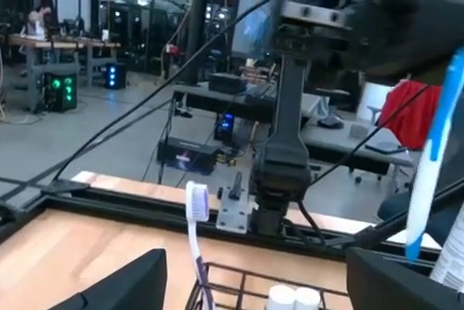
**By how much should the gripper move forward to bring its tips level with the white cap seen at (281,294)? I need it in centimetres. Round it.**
~16 centimetres

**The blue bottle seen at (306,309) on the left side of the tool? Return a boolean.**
false

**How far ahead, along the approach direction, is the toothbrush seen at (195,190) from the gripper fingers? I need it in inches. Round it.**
~6 inches

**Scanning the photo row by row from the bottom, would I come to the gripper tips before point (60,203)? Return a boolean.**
true

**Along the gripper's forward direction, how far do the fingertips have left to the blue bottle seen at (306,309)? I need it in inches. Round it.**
~6 inches

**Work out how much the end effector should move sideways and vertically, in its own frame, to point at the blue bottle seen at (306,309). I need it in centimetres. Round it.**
6 centimetres to the right, 13 centimetres down

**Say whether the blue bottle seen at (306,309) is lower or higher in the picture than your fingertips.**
lower

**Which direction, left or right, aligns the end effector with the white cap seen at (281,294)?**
right

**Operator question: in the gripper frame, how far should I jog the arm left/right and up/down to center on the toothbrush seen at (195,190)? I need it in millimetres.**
30 millimetres to the left, 27 millimetres down

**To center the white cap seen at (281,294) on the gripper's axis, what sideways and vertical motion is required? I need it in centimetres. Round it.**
4 centimetres to the right, 12 centimetres down

